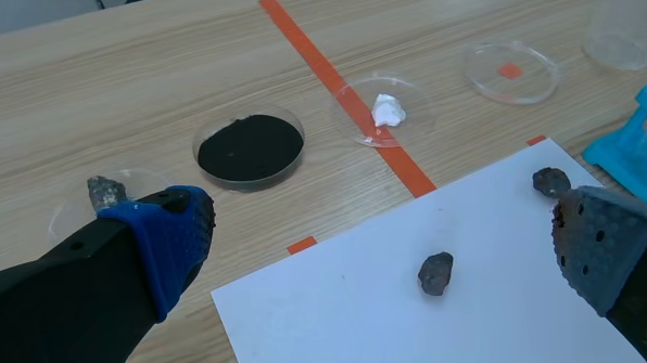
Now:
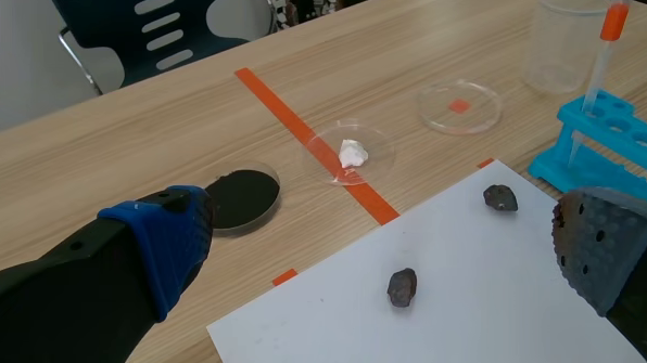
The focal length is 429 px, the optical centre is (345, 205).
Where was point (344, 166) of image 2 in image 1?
[378, 124]
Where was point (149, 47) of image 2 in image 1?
out of view
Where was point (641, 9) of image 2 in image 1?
out of view
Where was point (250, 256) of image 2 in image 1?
[265, 215]
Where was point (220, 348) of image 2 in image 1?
[226, 318]
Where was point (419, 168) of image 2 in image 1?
[461, 137]
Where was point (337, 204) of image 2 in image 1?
[366, 167]
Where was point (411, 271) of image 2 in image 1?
[450, 256]
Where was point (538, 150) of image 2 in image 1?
[596, 132]
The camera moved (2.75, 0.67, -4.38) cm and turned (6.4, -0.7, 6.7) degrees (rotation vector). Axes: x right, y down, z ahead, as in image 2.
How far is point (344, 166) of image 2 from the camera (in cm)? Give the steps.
In image 1: (378, 124)
Lens distortion: small
Corrected for the turn = (378, 124) rotated by (-6.4, 0.7, -6.7) degrees = (376, 169)
Disparity in x = 376 - 344 = 32 px
Pixels from centre = 376 - 345 = 31 px
Depth = (focal length · move right - pixels from centre · move ahead) / disparity = (429 · 2.75 - 31 · (-4.38)) / 32 = (1179.75 - (-135.78)) / 32 = 1315.53 / 32 = 41.1 cm
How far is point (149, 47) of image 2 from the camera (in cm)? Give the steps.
In image 1: out of view, so can't triangulate
Depth ≈ 112.2 cm
